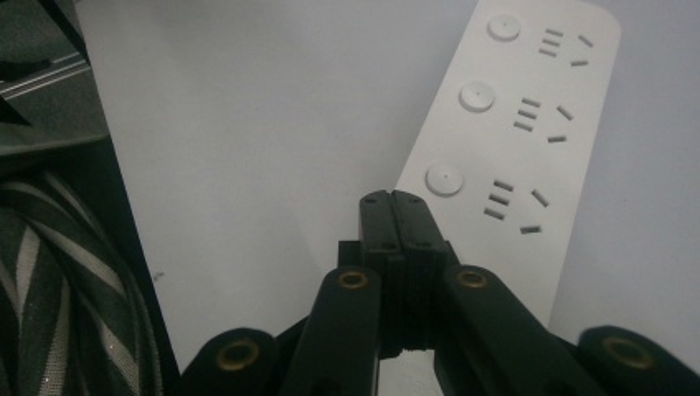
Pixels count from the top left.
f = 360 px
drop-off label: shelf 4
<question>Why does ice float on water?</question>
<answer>Ice floats because it is less dense than liquid water.</answer>
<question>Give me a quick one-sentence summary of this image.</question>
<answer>A closed black gripper is over a pale surface next to a white power strip, with striped fabric off to the left.</answer>
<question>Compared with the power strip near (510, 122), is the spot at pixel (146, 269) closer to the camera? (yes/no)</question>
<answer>No</answer>
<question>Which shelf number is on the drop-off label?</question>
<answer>The drop-off label says shelf 4.</answer>
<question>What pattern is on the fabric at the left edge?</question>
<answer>Dark and light stripes</answer>
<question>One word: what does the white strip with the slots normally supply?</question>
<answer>Electricity</answer>
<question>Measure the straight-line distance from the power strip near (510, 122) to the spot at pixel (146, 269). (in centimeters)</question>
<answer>24</answer>
